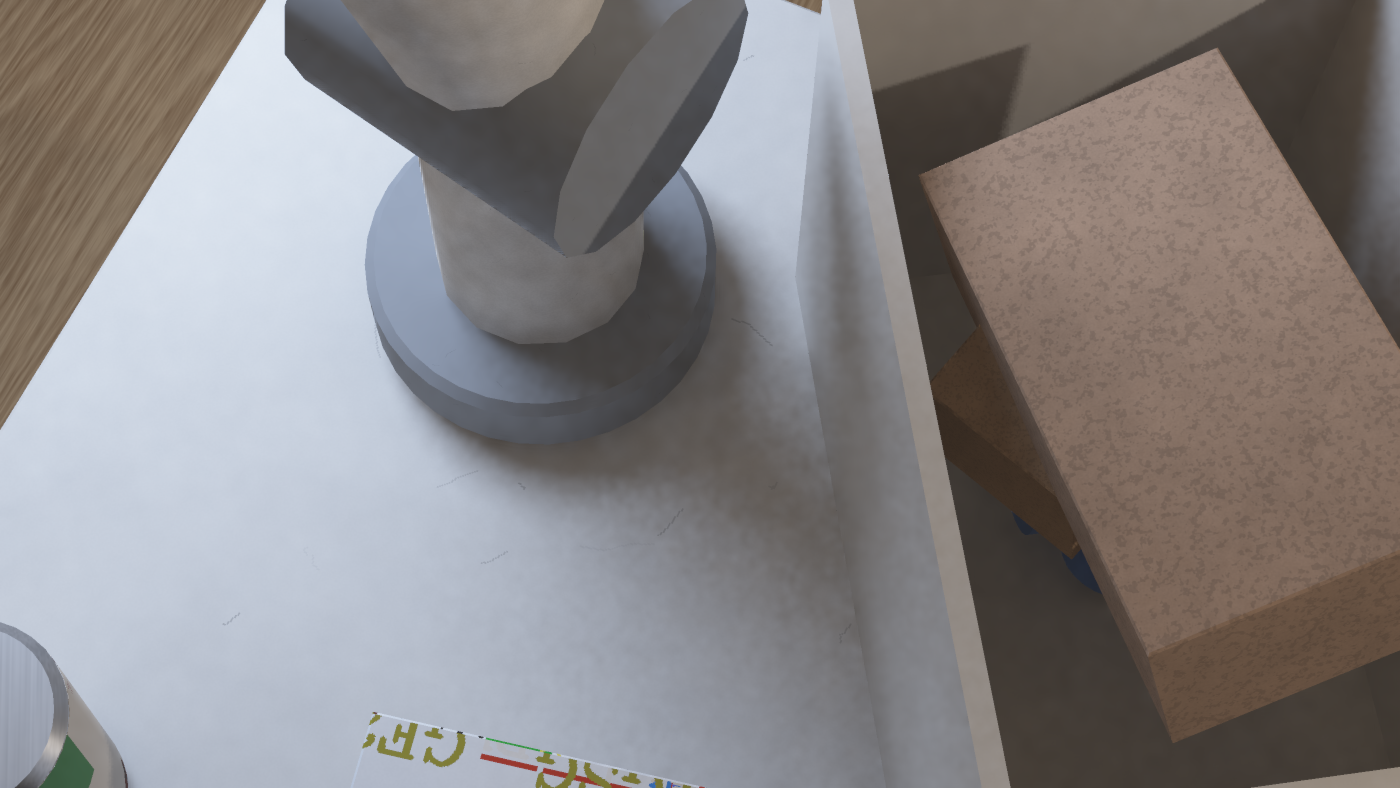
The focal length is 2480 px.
From the lens, the point at (x=680, y=256) is about 0.998 m away.
The real-world distance between the box at (x=1192, y=385) and the point at (x=1318, y=205) is approximately 0.219 m.
Between the point at (x=189, y=47) and the box at (x=1192, y=385), the one closer to the camera is the box at (x=1192, y=385).
Straight-line distance, the point at (x=189, y=47) to the point at (x=680, y=256): 1.120 m.
From the camera's viewpoint, the farther of the point at (x=1318, y=205) and the point at (x=610, y=50) is the point at (x=1318, y=205).
Between the point at (x=949, y=774) and the point at (x=565, y=556), the one more in the foreground is the point at (x=949, y=774).
